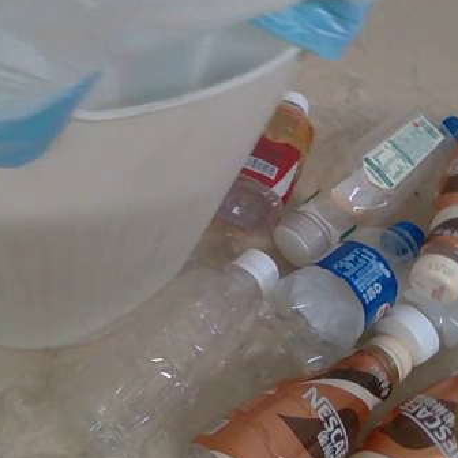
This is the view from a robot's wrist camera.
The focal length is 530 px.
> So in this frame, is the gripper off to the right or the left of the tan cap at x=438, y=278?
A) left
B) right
A
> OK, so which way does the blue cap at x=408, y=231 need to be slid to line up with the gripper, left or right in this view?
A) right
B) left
B
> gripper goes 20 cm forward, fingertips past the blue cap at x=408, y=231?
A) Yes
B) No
B
